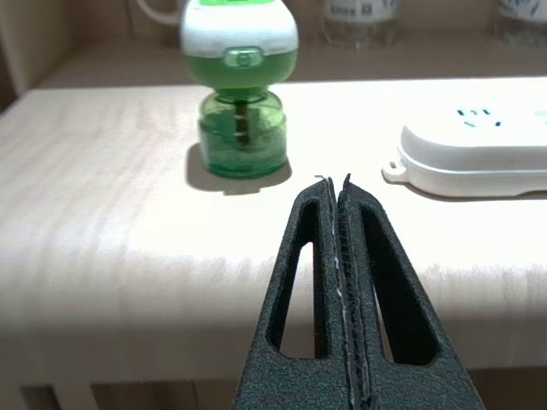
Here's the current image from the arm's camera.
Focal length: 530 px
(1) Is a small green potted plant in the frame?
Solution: no
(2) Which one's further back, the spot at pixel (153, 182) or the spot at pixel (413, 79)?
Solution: the spot at pixel (413, 79)
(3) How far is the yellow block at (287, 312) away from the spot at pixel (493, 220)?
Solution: not in view
